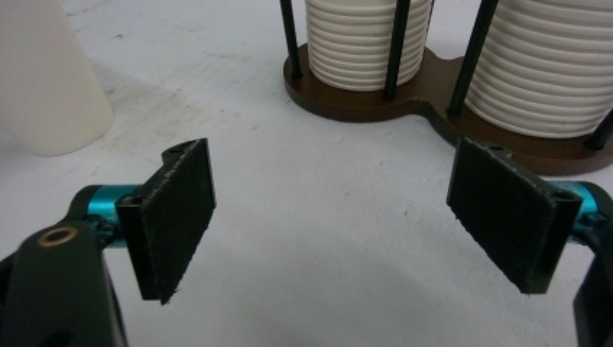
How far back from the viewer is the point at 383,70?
18.2cm

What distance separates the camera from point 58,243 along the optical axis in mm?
60

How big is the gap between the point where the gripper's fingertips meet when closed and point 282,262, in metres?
0.037

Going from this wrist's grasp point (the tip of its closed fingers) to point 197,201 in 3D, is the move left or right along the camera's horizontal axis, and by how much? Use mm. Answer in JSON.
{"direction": "left", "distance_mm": 42}

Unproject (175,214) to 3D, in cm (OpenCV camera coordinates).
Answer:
(-3.4, 1.1, 8.1)

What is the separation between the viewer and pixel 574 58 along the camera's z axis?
0.418 ft

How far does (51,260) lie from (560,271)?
0.500 ft

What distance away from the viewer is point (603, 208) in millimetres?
72

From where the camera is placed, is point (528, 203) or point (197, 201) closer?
point (528, 203)

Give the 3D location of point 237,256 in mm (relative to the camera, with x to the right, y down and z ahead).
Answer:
(-28, 35, 132)

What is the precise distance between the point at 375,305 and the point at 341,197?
51 millimetres

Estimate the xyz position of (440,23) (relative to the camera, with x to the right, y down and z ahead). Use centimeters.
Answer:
(11.7, -13.0, 27.0)

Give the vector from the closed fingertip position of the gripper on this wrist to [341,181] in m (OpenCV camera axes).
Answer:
(0.009, -0.005, 0.043)

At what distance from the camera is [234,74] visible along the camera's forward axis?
237mm

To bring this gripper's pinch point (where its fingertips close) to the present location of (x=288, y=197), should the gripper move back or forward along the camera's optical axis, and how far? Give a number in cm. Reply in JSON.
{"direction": "forward", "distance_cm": 3.8}

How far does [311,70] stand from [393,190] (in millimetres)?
105

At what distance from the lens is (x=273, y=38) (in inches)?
10.77

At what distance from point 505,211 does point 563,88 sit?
95 mm

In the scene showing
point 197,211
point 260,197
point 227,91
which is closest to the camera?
point 197,211

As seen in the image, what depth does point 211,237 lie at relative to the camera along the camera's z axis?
139 mm

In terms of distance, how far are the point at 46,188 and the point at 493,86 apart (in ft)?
0.790

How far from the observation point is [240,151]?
17.6cm

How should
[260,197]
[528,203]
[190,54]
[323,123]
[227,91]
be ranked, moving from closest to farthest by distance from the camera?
[528,203]
[260,197]
[323,123]
[227,91]
[190,54]

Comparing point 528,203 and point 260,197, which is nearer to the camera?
point 528,203

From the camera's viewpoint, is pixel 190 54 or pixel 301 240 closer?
pixel 301 240

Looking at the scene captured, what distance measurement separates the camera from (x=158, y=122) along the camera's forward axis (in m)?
0.203

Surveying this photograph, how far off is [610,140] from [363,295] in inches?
5.66
